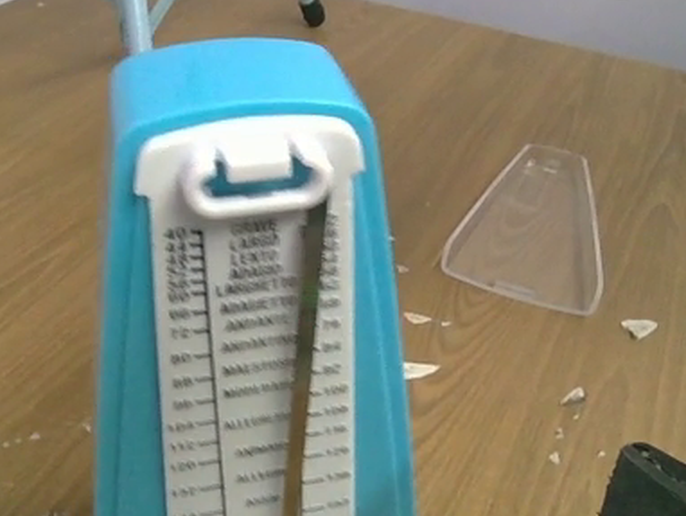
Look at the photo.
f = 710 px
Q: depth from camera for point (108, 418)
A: 11.8 centimeters.
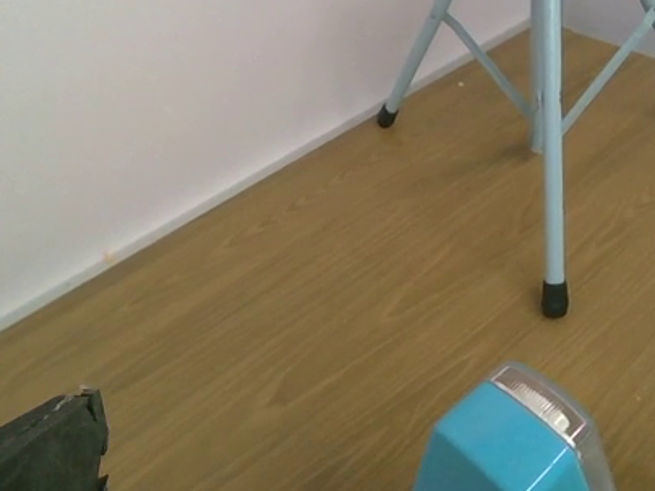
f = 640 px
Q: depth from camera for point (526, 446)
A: 19.1 centimeters.
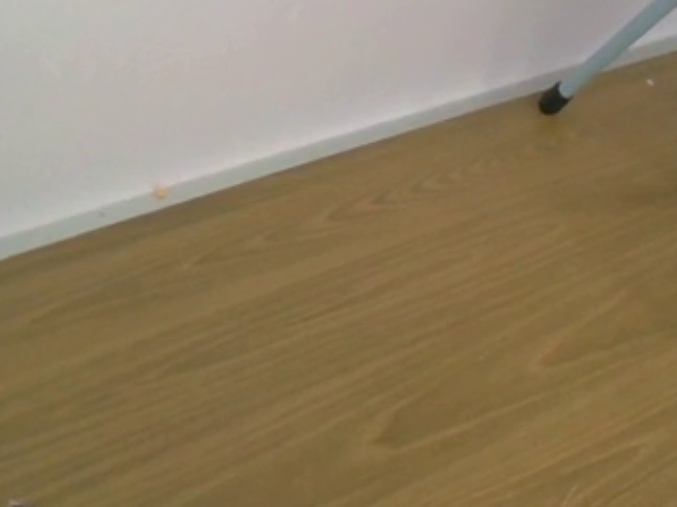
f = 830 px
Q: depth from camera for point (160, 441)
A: 43.2 centimeters.
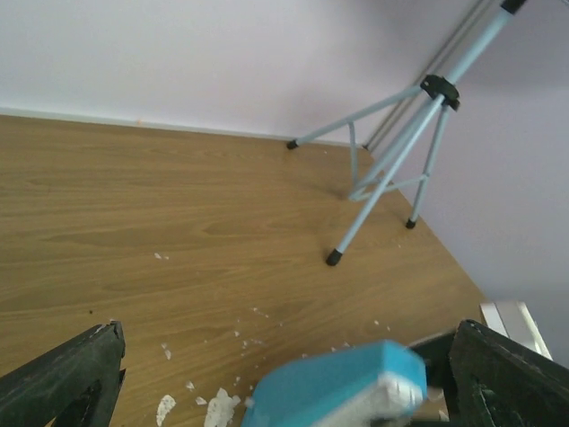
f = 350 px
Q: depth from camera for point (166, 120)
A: 63.8 centimeters.
